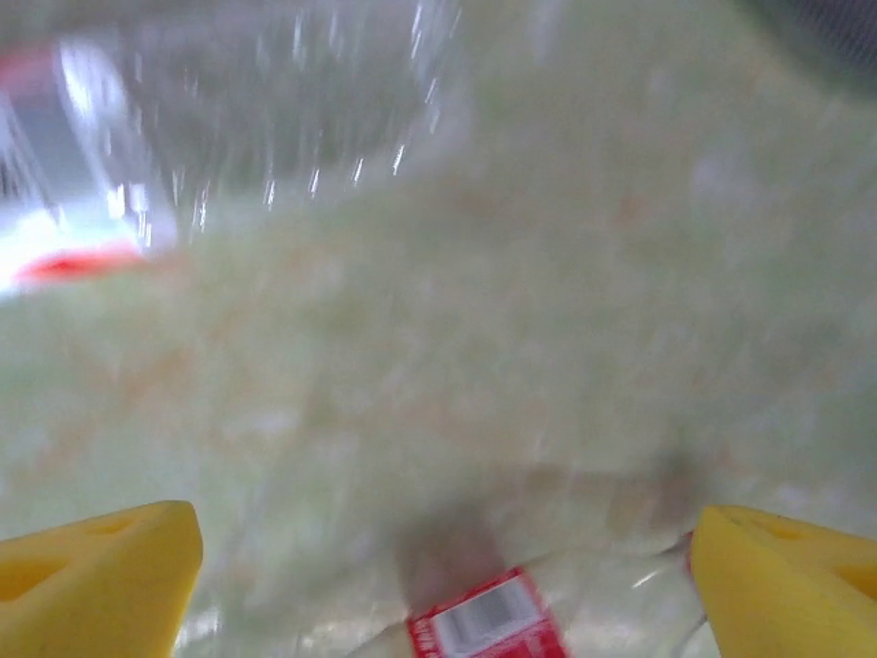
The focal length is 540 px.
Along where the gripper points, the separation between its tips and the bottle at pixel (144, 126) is 14.2 centimeters.
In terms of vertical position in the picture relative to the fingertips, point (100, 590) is further down.
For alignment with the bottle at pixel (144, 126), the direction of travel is left.
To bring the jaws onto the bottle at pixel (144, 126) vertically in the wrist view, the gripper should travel 4.1 centimeters up.
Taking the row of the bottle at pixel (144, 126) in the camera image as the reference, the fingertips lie below it.
